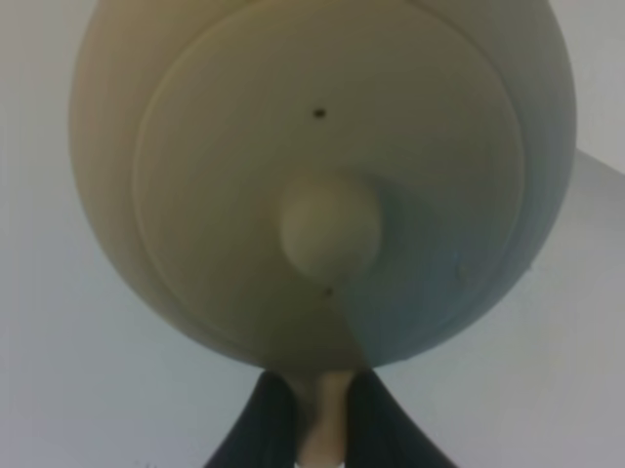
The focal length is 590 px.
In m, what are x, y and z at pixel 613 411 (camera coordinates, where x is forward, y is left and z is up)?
(0.301, -0.152, -0.091)

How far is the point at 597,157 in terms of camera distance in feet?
0.829

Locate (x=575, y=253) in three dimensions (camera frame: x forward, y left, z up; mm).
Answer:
(270, -119, -10)

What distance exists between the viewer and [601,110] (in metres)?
0.221

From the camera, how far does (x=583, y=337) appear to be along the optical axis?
286 millimetres

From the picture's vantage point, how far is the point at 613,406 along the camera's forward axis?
0.299 m

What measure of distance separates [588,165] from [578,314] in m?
0.072

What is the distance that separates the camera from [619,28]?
18.7 cm

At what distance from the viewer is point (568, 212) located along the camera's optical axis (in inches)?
10.32

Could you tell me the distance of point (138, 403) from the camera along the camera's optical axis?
27.9cm

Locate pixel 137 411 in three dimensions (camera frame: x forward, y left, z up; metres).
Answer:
(0.280, 0.081, -0.085)

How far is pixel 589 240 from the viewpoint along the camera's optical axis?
268mm

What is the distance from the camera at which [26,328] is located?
26.0cm
